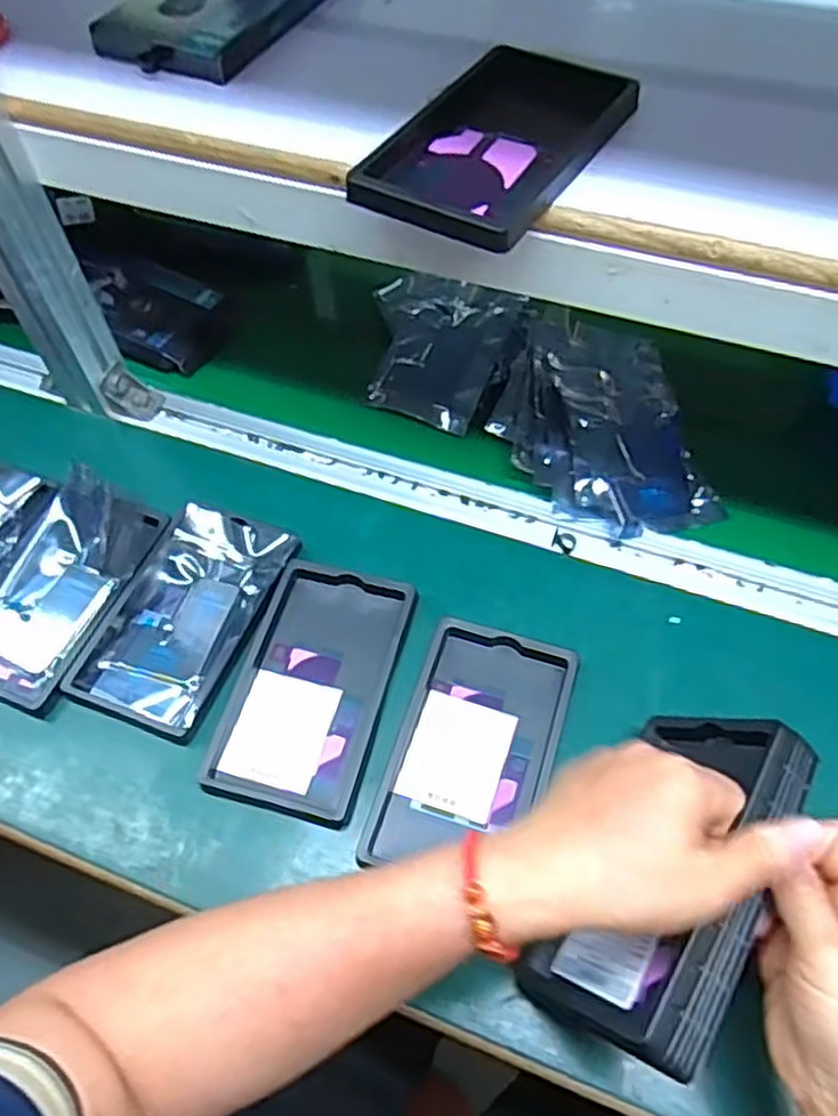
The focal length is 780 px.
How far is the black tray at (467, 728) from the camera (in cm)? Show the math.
Edge pixels: (456, 619), (364, 867)
Actual size ≈ 15.9 cm
Size in pixels = √((456 − 364)² + (867 − 619)²) = 265 px
Depth = focal length × actual size / size in pixels = 780 × 15.9 / 265 = 46.8 cm
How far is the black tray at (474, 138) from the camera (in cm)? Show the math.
Edge pixels: (348, 199), (638, 84)
Actual size ≈ 16.7 cm
Size in pixels = √((638 − 348)² + (199 − 84)²) = 312 px
Depth = focal length × actual size / size in pixels = 780 × 16.7 / 312 = 41.8 cm
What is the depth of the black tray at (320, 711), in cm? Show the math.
Edge pixels: (346, 571), (272, 810)
Actual size ≈ 15.9 cm
Size in pixels = √((346 − 272)² + (810 − 571)²) = 250 px
Depth = focal length × actual size / size in pixels = 780 × 15.9 / 250 = 49.6 cm
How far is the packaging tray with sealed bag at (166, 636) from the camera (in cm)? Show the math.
Edge pixels: (238, 516), (119, 717)
Actual size ≈ 15.7 cm
Size in pixels = √((238 − 119)² + (717 − 516)²) = 234 px
Depth = focal length × actual size / size in pixels = 780 × 15.7 / 234 = 52.3 cm
